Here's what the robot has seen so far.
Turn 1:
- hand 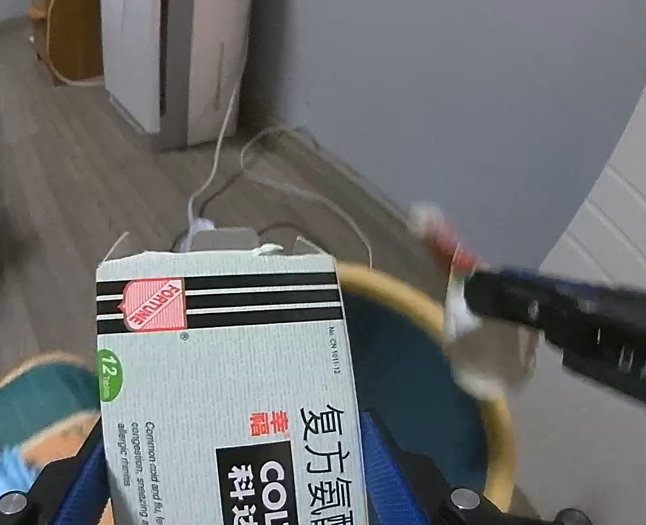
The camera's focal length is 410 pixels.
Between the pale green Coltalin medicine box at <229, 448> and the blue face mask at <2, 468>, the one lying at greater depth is the blue face mask.
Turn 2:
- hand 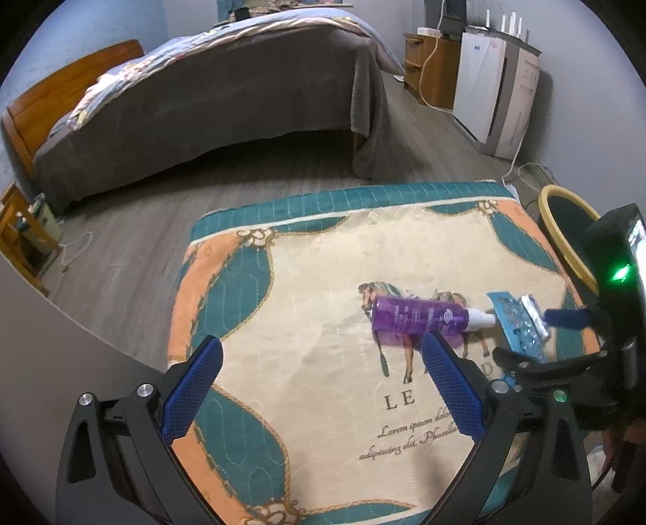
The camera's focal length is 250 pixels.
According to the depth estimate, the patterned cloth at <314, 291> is 9.9 inches from the camera.
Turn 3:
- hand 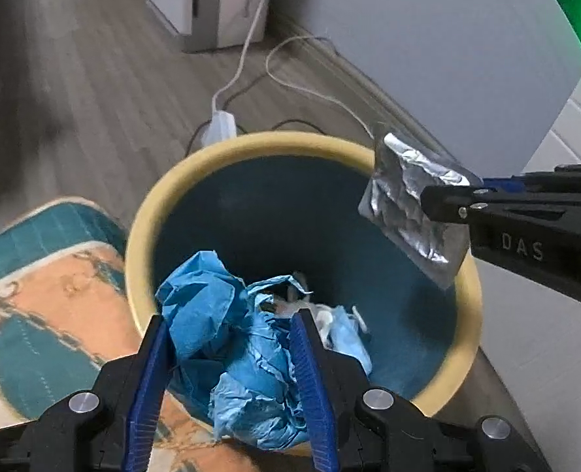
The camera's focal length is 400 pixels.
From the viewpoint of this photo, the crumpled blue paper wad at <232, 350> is 4.5 inches away.
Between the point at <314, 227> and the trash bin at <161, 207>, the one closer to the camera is the trash bin at <161, 207>.
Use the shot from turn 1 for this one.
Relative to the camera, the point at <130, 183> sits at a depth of 30.2 inches.
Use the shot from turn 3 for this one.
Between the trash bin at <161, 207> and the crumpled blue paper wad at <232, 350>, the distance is 7.2 inches.
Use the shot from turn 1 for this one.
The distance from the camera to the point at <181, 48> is 29.0 inches.
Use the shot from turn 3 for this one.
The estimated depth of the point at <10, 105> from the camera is 27.1 inches.
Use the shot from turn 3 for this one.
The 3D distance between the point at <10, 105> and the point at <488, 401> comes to 41.7 inches.
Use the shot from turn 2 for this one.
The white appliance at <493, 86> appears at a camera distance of 24.4 inches.
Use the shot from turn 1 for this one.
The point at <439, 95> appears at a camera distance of 24.4 inches.
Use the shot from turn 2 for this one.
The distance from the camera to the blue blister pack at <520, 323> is 6.9 inches.
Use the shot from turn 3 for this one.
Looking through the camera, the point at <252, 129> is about 29.7 inches away.
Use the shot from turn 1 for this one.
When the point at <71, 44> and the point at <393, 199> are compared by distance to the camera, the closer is the point at <393, 199>.
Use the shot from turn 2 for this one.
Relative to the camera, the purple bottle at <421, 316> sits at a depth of 7.8 inches.
